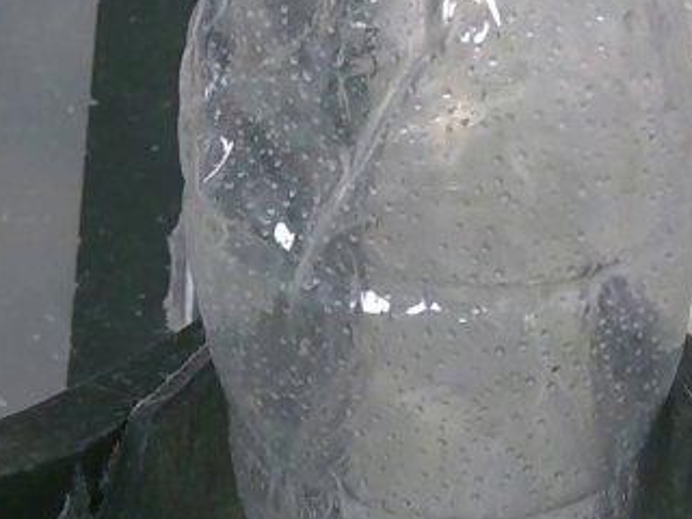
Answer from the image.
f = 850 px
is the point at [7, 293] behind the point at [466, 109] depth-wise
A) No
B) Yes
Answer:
B
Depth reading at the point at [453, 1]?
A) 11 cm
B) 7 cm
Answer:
B
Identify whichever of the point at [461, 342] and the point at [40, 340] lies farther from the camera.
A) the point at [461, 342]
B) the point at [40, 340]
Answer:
B
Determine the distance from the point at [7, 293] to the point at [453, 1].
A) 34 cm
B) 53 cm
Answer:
A
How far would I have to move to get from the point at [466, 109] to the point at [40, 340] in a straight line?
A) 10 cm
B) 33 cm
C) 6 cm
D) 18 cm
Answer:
B
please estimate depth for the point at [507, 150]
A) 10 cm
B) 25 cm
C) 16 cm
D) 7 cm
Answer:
D
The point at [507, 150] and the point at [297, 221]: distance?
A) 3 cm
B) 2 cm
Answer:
B
